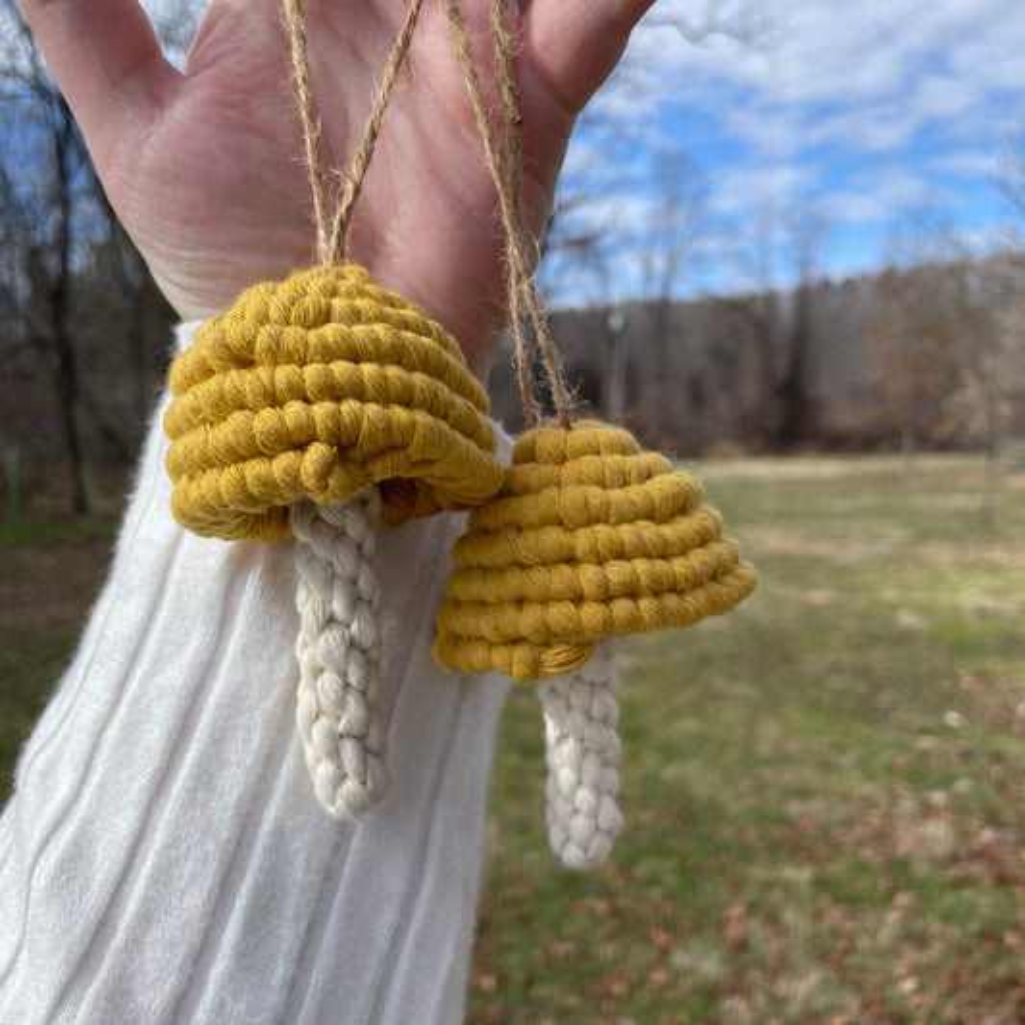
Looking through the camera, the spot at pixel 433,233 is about 225 millimetres away.
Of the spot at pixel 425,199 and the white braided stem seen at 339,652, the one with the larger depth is the spot at pixel 425,199.
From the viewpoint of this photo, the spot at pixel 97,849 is 182 millimetres away.
